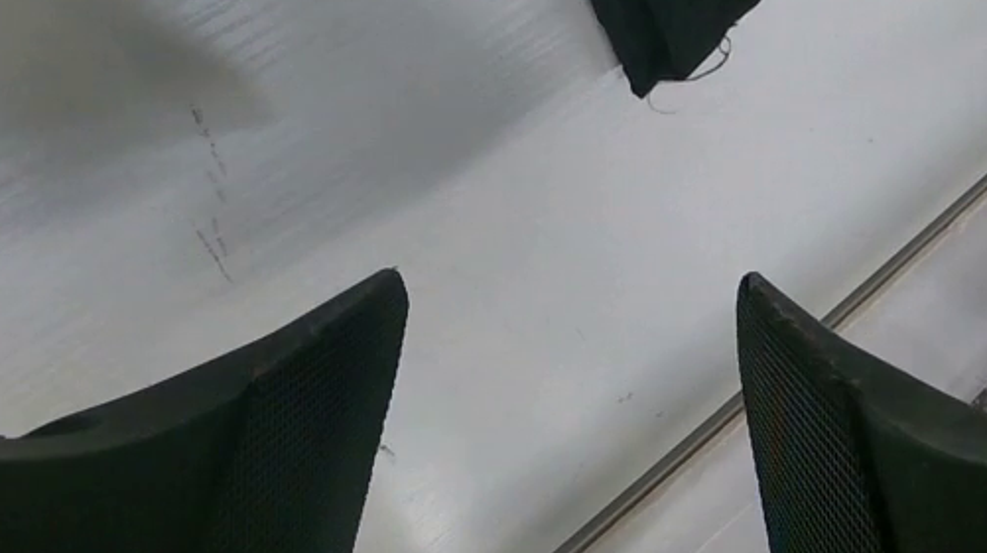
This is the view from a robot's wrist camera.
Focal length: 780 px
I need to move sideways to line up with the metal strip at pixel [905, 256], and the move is 18.8 centimetres to the right.
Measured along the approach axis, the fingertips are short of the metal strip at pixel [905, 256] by 18.5 centimetres.
